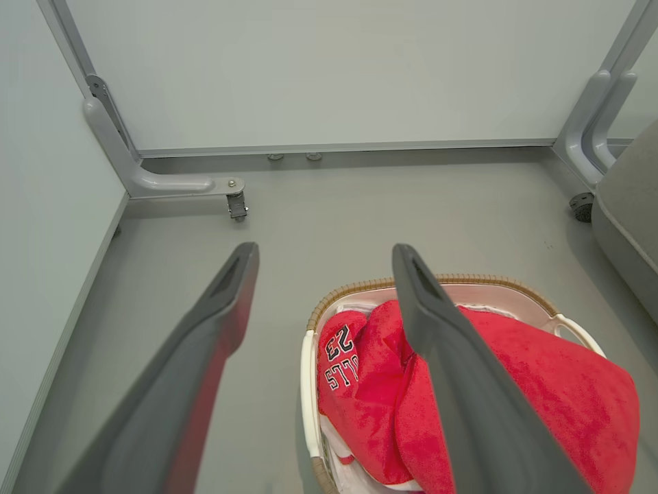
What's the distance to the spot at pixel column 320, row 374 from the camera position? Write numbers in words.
thirty-six centimetres

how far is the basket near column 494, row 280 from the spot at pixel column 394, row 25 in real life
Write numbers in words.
forty-four centimetres

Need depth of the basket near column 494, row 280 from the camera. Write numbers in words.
forty-two centimetres

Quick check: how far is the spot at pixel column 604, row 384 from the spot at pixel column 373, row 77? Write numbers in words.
fifty-six centimetres

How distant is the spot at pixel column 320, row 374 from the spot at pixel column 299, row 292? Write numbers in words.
twenty-three centimetres

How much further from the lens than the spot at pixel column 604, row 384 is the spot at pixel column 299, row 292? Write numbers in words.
twenty-six centimetres

